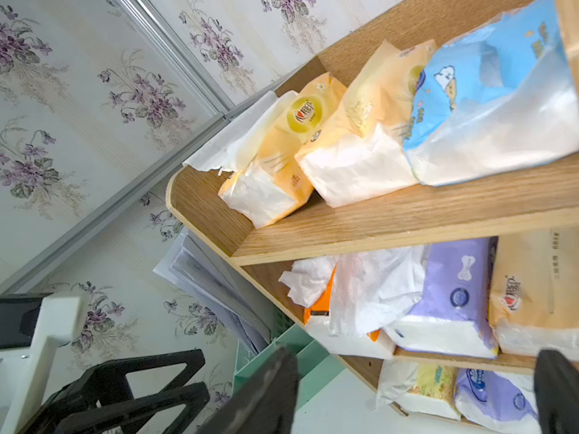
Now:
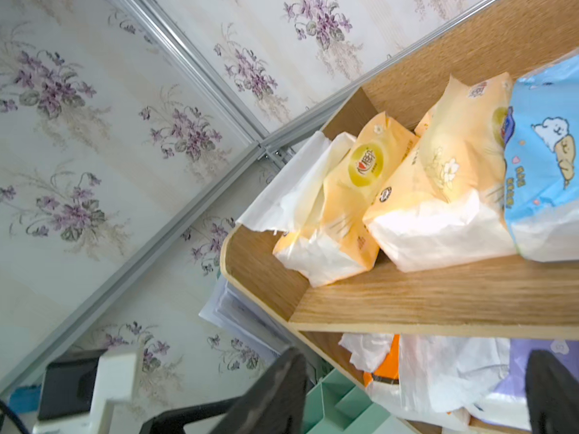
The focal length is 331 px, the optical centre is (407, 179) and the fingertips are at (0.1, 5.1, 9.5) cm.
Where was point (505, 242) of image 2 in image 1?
[406, 170]
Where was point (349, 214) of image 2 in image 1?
[284, 153]
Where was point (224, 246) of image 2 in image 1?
[170, 183]
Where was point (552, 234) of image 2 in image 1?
[431, 153]
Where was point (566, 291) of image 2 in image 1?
[447, 204]
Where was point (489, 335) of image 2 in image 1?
[391, 250]
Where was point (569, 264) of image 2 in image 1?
[453, 186]
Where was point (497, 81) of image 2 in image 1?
[423, 46]
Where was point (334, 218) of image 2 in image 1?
[269, 154]
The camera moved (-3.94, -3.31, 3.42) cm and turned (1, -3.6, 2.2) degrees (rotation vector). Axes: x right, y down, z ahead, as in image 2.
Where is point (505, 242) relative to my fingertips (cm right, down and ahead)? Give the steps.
In image 1: (406, 170)
Lens distortion: small
Without the rotation = (406, 170) rotated by (-1, 3.6, -2.2) degrees = (427, 175)
Disparity in x = 427 - 505 = -78 px
Pixels from centre = 427 - 407 = 20 px
Depth = (focal length * move right - pixels from centre * move ahead) / disparity = (331 * (-3.94) - 20 * 3.42) / (-78) = (-1304.14 - 68.4) / (-78) = -1372.54 / (-78) = 17.6 cm
Right of the camera ≈ 5.2 cm
Down from the camera ≈ 3.1 cm
Offset = (right, down, depth) - fingertips = (5.2, 3.1, 17.6) - (0.1, 5.1, 9.5) = (5.1, -2.0, 8.1) cm
Would the fingertips close on that exact spot? no
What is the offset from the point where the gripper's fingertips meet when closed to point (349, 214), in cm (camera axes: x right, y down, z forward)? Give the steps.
In image 1: (284, 153)
Lens distortion: small, but non-square pixels can throw off triangulation
Estimated depth ≈ 23.6 cm
Right of the camera ≈ -4.1 cm
Down from the camera ≈ 2.3 cm
Offset = (right, down, depth) - fingertips = (-4.1, 2.3, 23.6) - (0.1, 5.1, 9.5) = (-4.2, -2.8, 14.1) cm
Would the fingertips close on that exact spot? no
